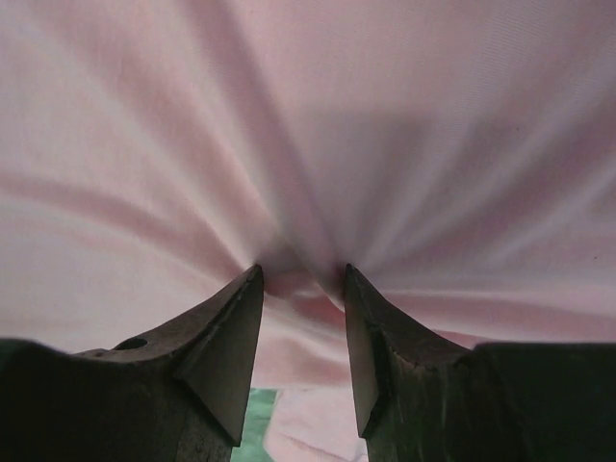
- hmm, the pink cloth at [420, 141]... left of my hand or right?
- The pink cloth at [420, 141]? right.
